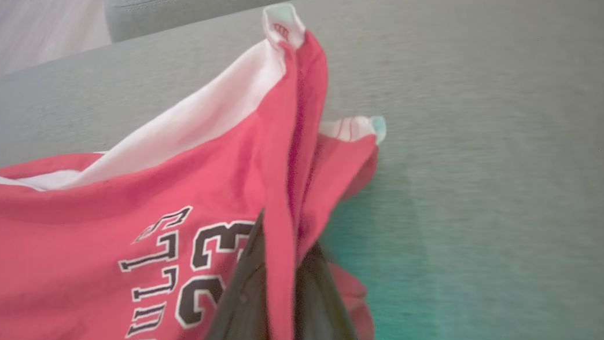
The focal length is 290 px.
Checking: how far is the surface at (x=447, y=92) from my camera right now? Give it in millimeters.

Approximately 162 millimeters.

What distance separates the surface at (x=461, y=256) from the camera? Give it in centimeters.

Approximately 12.1 centimeters.

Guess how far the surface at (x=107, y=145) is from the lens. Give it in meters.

Approximately 0.180 meters.

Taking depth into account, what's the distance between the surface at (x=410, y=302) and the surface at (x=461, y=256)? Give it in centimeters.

Approximately 2.9 centimeters.

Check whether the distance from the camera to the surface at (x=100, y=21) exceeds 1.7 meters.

No.

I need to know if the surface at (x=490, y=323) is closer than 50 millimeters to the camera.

No.

